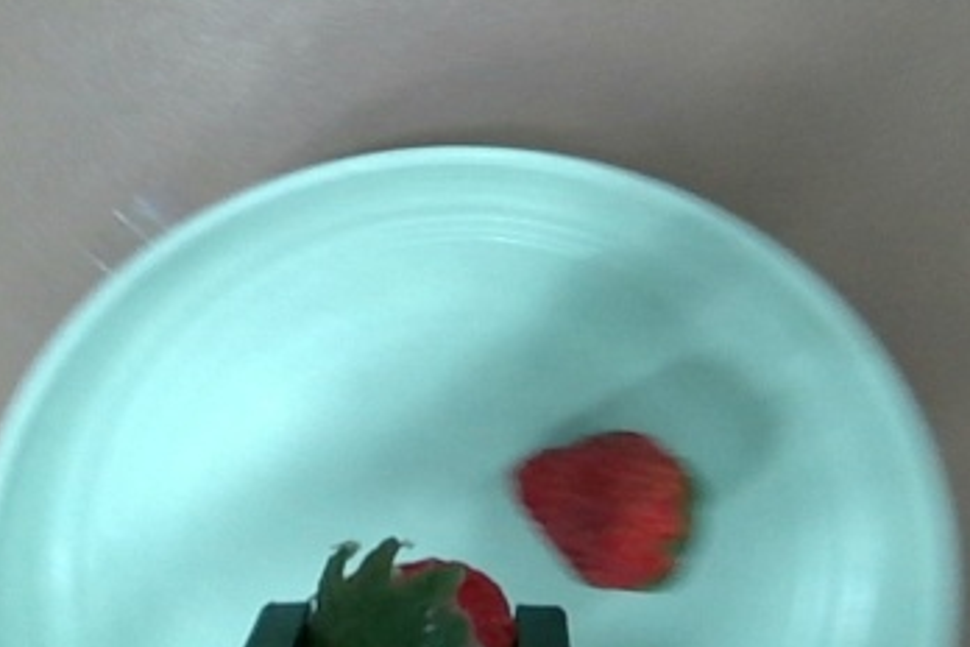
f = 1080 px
Input: Would someone who claims the plate at (330, 366) lies left of the image centre be mistaken?
(A) yes (B) no
Output: B
Input: If a hook dragged the plate at (330, 366) horizontally until it lined up with the picture's centre, would it move left or right?
(A) left (B) right
Output: B
